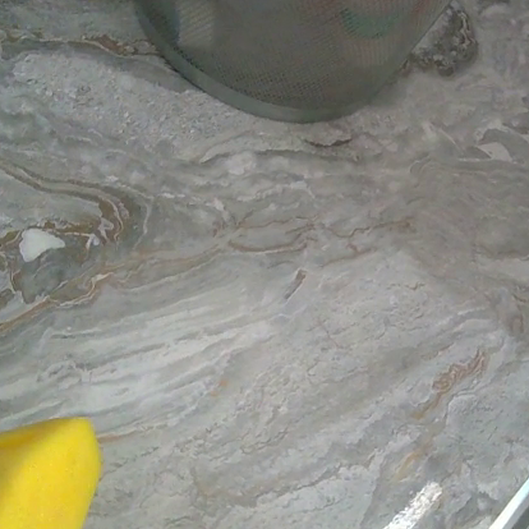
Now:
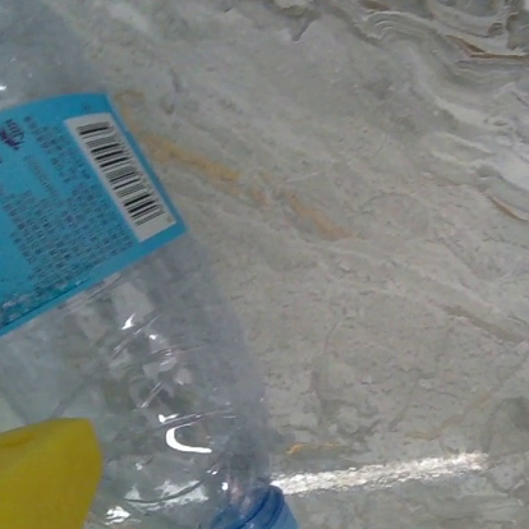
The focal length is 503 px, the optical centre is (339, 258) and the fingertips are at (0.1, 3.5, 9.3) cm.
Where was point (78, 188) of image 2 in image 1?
out of view
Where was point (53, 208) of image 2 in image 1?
out of view
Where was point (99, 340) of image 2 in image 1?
out of view
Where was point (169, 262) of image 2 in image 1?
out of view
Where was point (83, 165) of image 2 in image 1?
out of view
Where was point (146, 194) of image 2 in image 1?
out of view
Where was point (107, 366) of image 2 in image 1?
out of view
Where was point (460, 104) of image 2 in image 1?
[3, 384]
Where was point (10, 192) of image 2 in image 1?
out of view
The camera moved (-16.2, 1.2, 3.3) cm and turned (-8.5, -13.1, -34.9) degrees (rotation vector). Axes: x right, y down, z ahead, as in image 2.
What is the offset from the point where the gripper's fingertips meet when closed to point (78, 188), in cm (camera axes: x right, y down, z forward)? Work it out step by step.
In image 1: out of view, so can't triangulate
Depth ≈ 12.9 cm
Right of the camera = (x - centre x) * depth / focal length = (78 - 339) * 12.9 / 503 = -6.7 cm
Down from the camera = (y - centre y) * depth / focal length = (188 - 258) * 12.9 / 503 = -1.8 cm
From the fingertips = (right, down, depth) - fingertips = (-6.7, -1.8, 12.9) - (0.1, 3.5, 9.3) = (-6.8, -5.3, 3.6) cm
Would closing now pinch that exact spot? no
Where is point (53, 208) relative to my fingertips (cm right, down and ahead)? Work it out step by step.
In image 1: out of view, so can't triangulate
Depth ≈ 12.6 cm
Right of the camera = (x - centre x) * depth / focal length = (53 - 339) * 12.6 / 503 = -7.2 cm
Down from the camera = (y - centre y) * depth / focal length = (208 - 258) * 12.6 / 503 = -1.3 cm
From the fingertips = (right, down, depth) - fingertips = (-7.2, -1.3, 12.6) - (0.1, 3.5, 9.3) = (-7.3, -4.8, 3.3) cm
Would closing now pinch that exact spot? no
